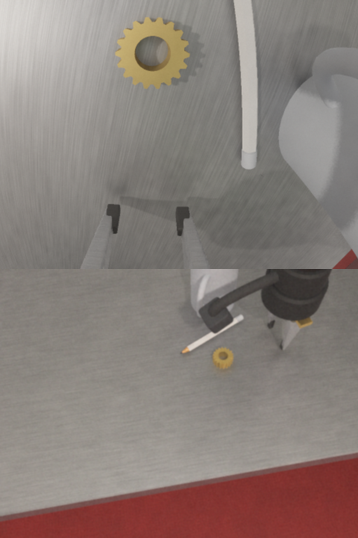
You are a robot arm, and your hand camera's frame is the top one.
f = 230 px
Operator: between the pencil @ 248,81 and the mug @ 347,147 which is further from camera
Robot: The pencil is deeper.
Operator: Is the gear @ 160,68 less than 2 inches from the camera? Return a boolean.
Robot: false
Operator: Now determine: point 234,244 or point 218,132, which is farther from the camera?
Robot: Point 234,244 is deeper.
